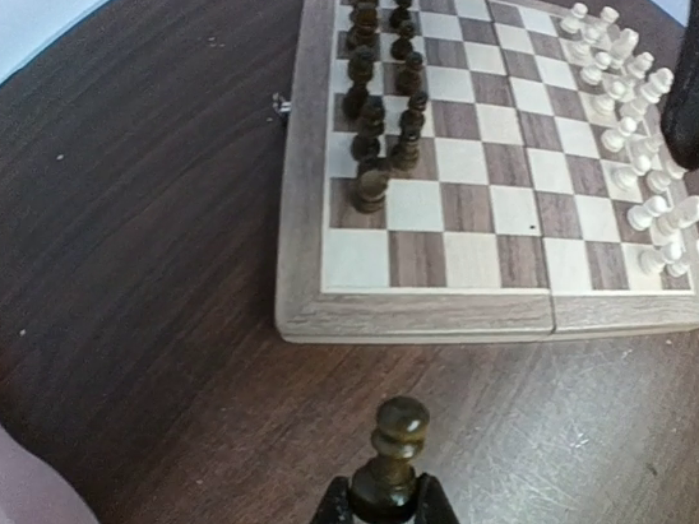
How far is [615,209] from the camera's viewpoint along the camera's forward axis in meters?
0.237

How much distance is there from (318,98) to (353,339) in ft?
0.471

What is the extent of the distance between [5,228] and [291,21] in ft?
0.862

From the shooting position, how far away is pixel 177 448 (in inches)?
7.83

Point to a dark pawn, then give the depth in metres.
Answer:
[396,448], 0.081 metres

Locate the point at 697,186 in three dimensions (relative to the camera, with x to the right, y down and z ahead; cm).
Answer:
(30.1, -6.9, 28.4)

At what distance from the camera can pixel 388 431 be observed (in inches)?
3.10

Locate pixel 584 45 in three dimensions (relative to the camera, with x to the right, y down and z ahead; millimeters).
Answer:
(188, -179, 283)

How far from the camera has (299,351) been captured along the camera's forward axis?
0.221 metres

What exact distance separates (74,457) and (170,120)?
0.219 meters

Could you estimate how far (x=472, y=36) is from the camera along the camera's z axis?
0.278 metres

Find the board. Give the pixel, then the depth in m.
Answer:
[421,319], 0.205 m

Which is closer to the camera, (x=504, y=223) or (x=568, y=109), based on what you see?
(x=504, y=223)

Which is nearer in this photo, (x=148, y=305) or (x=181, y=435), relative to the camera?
(x=181, y=435)

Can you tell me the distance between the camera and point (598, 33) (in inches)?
11.53

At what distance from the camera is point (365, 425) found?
0.210 meters

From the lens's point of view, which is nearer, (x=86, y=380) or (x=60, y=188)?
(x=86, y=380)

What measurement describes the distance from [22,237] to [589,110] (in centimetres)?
40.4

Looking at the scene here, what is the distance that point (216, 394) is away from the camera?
21.0 centimetres
